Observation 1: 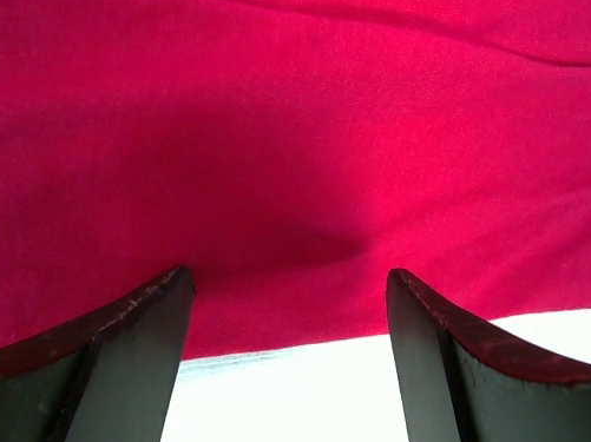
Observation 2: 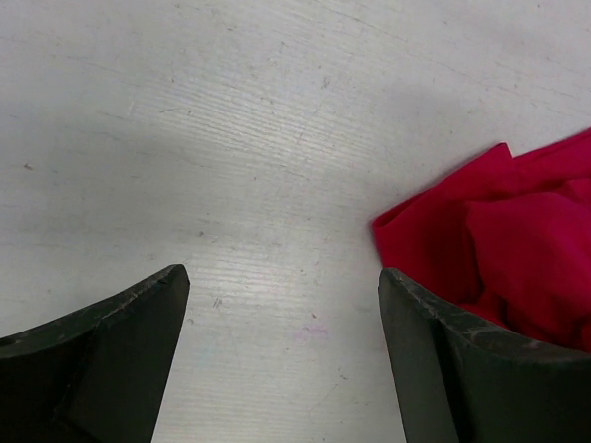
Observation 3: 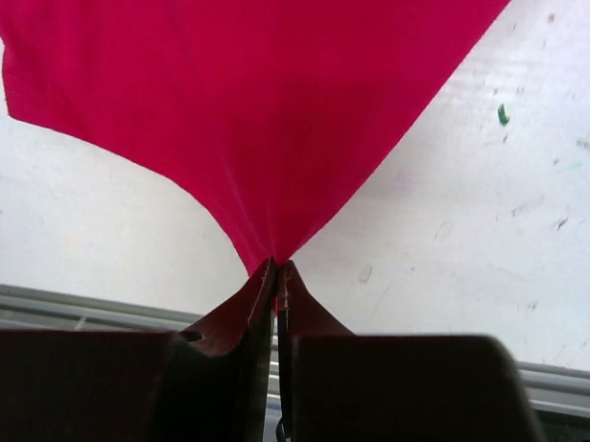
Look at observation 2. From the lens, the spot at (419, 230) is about 10.7 inches away.
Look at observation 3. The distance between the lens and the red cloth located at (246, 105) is 6.2 inches.
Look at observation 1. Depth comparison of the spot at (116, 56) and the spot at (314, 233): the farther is the spot at (314, 233).
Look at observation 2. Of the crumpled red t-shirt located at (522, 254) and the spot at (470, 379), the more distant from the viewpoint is the crumpled red t-shirt located at (522, 254).
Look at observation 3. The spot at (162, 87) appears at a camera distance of 6.3 inches.
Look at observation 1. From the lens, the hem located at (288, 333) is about 6.8 inches away.
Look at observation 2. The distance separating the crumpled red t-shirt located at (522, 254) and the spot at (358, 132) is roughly 4.9 inches.
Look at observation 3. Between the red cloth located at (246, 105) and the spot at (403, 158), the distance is 2.8 inches.
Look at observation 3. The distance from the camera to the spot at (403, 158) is 6.5 inches.
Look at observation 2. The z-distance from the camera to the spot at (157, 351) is 4.7 inches.
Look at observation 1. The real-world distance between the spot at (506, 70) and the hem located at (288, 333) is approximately 4.7 inches.
